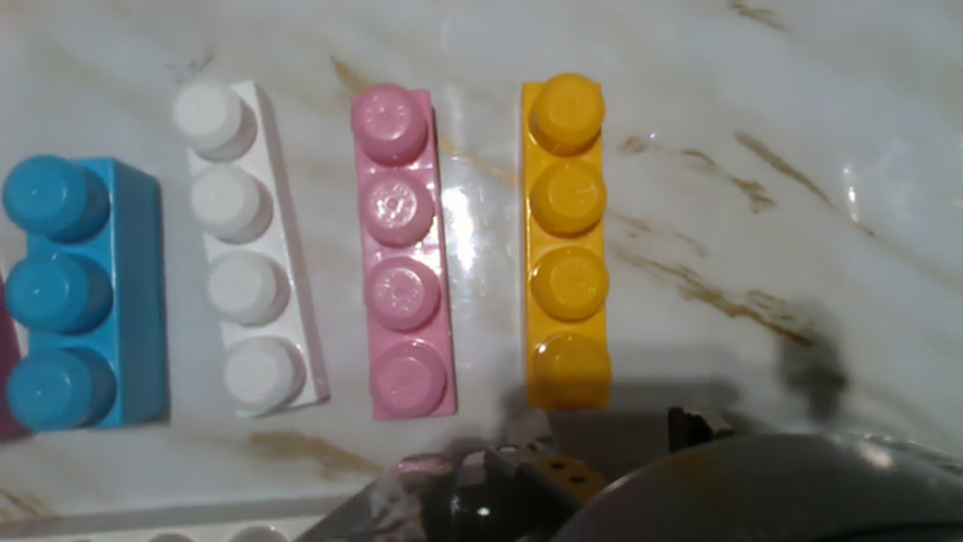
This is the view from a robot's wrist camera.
In a per-half count of items, which half's total, right or left, does the blue brick located at x=85, y=283 add to?
left
If this photo were printed mirror-reversed across a two-page spread, which page would the blue brick located at x=85, y=283 be on, right or left?
right
